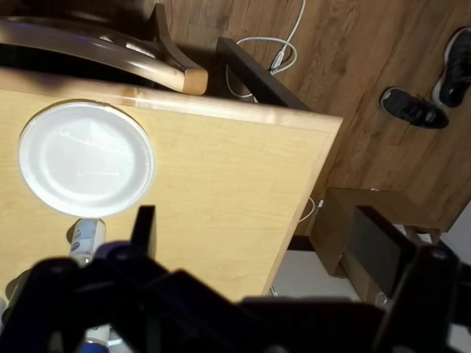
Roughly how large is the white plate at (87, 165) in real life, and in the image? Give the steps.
True size ≈ 21.9 cm
Edge pixels: (18, 159), (153, 159)
Apparent size = 153 - 18 = 135 px
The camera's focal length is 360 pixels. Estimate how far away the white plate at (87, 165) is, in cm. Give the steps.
Depth = focal length · true size / apparent size = 360 · 21.9 / 135 = 58.4 cm
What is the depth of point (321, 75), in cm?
143.6
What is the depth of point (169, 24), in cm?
125.8
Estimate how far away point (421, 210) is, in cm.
172.3
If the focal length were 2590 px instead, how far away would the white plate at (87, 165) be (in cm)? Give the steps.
Depth = focal length · true size / apparent size = 2590 · 21.9 / 135 = 420.2 cm
